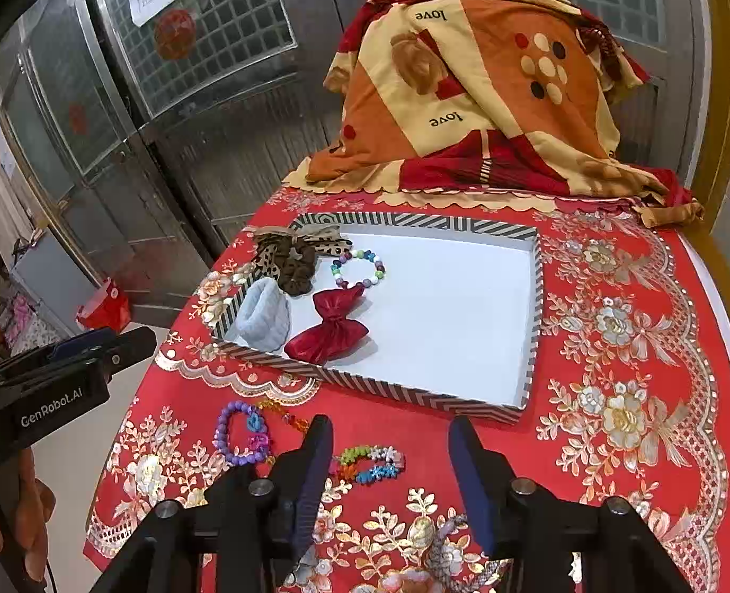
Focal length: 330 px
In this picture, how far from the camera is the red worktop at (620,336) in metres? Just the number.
0.256
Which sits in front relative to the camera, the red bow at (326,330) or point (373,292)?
red bow at (326,330)
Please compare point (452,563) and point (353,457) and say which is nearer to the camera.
point (452,563)
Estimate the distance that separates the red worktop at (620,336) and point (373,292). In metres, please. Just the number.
0.277
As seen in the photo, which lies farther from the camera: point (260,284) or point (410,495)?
point (260,284)
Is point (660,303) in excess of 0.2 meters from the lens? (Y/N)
Y
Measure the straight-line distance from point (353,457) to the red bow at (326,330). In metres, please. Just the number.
0.127
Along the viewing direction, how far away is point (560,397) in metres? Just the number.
0.237
